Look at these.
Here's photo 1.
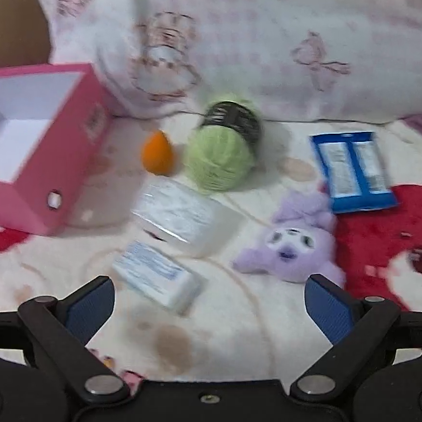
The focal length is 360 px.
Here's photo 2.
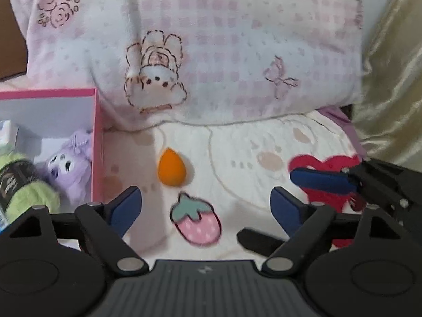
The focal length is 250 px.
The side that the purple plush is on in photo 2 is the left.
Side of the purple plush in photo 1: right.
